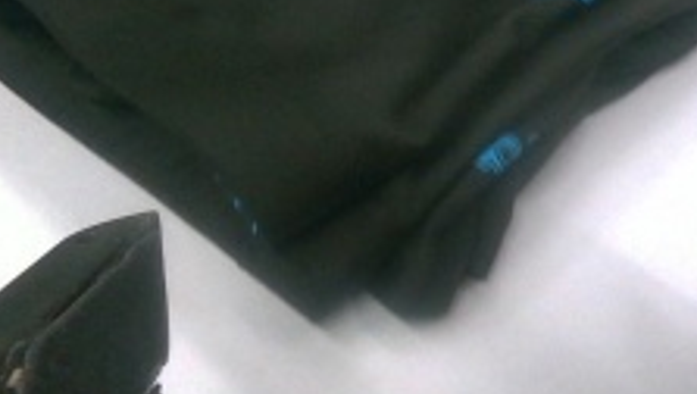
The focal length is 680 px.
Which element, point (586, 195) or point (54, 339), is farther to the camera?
point (586, 195)

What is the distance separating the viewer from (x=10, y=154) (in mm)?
208

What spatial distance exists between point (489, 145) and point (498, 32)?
0.033 meters

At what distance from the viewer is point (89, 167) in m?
0.200

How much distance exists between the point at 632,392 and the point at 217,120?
105 mm

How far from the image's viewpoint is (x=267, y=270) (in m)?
0.158

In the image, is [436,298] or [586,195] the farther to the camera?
[586,195]

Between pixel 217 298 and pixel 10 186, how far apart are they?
0.260 ft

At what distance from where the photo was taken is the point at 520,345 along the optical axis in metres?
0.145

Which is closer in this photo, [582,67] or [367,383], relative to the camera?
[367,383]

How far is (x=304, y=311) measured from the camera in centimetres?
15.5

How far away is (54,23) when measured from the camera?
17.2 cm

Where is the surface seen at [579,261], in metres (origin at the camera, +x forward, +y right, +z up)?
(0.157, 0.054, -0.015)

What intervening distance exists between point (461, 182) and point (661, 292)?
0.051 m

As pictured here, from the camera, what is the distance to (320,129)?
0.489 ft

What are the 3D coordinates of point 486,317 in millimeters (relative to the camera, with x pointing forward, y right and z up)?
(150, 31, -27)

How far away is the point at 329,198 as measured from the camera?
143 millimetres

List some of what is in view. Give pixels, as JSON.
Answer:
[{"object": "cloth", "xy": [314, 57]}]
